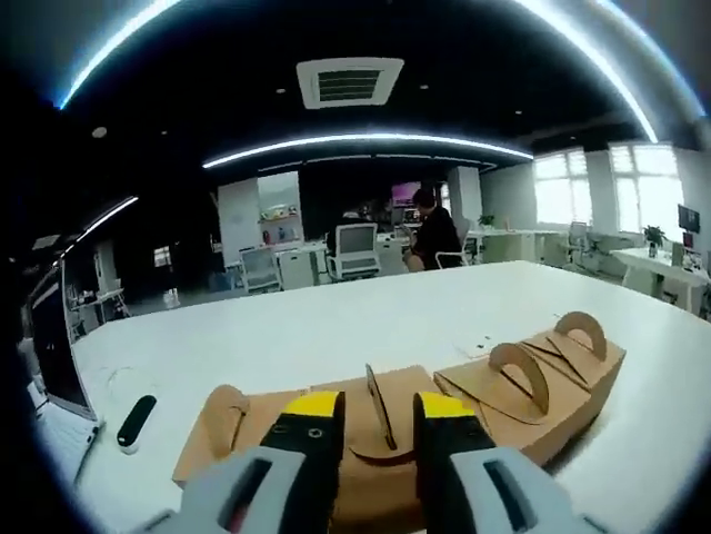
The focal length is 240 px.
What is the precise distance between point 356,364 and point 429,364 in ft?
0.364

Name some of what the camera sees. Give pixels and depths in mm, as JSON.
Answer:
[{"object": "white table", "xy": [333, 323], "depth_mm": 512}]

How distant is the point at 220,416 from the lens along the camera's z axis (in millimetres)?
110

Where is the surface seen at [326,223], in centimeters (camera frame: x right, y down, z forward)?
(-98.2, -131.9, 472.1)

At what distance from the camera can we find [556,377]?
0.133 meters

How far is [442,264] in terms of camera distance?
2.216 metres

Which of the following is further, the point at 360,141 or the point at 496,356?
the point at 360,141

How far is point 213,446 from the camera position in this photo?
0.334ft

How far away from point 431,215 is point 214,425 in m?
2.260

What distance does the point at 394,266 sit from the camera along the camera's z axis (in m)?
2.897

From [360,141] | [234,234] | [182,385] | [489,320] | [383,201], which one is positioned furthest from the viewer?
[383,201]

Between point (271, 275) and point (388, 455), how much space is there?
3.047 meters

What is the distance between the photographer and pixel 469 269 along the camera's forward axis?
885 millimetres

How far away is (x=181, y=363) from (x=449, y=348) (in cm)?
51.9

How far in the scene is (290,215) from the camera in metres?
3.446

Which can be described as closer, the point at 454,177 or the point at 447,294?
the point at 447,294

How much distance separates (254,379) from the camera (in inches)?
12.24

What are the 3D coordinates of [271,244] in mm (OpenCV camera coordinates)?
(-1596, -661, 3414)
